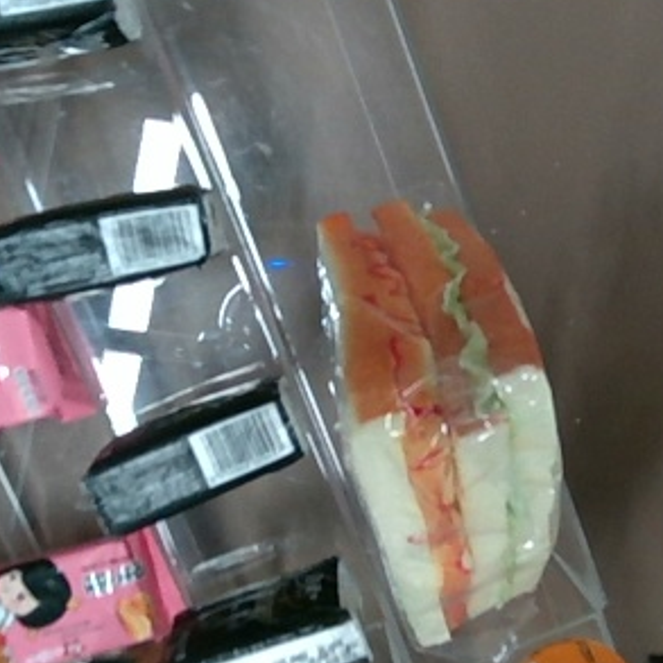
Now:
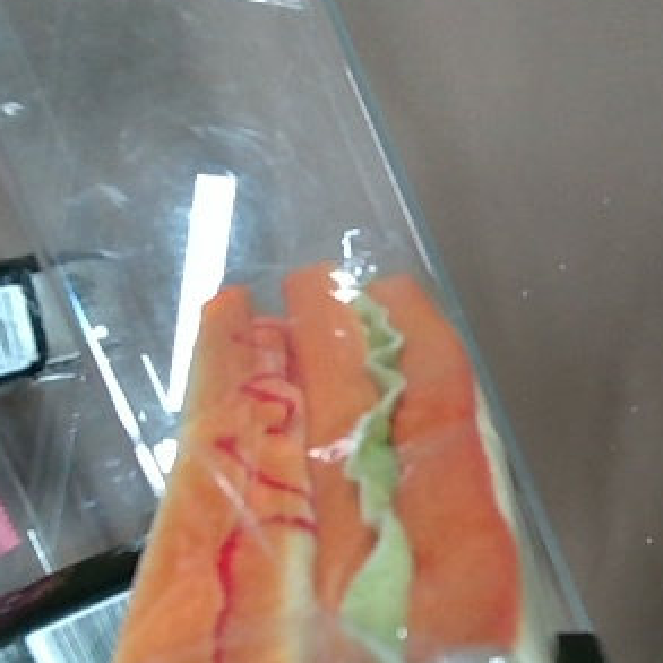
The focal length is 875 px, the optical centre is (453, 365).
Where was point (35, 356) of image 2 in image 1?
[203, 252]
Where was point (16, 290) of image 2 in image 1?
[194, 208]
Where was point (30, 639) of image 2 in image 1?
[191, 438]
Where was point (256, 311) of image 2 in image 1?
[358, 228]
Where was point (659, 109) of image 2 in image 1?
[599, 98]
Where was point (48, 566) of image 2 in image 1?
[128, 425]
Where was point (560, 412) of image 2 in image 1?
hidden
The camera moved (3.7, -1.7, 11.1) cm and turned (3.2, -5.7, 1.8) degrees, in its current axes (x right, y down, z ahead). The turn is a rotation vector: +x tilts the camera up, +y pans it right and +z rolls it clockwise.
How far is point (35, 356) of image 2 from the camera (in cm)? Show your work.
Same point in image 1: (203, 252)
Lens distortion: small
Corrected for the turn = (203, 252) rotated by (-3.2, 5.7, -1.8) degrees = (293, 310)
Parallax in x = 293 - 35 = 258 px
Pixels from centre = 293 - 453 = -160 px
Depth = (focal length · move right - pixels from centre · move ahead) / parallax = (875 · 3.7 - (-160) · 11.1) / 258 = (3237.5 - (-1776)) / 258 = 5013.5 / 258 = 19.4 cm
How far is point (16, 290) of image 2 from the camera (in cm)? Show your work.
Same point in image 1: (194, 208)
Lens distortion: small
Corrected for the turn = (194, 208) rotated by (-3.2, 5.7, -1.8) degrees = (284, 268)
Parallax in x = 284 - 16 = 268 px
Pixels from centre = 284 - 453 = -169 px
Depth = (focal length · move right - pixels from centre · move ahead) / parallax = (875 · 3.7 - (-169) · 11.1) / 268 = (3237.5 - (-1875.9)) / 268 = 5113.4 / 268 = 19.1 cm
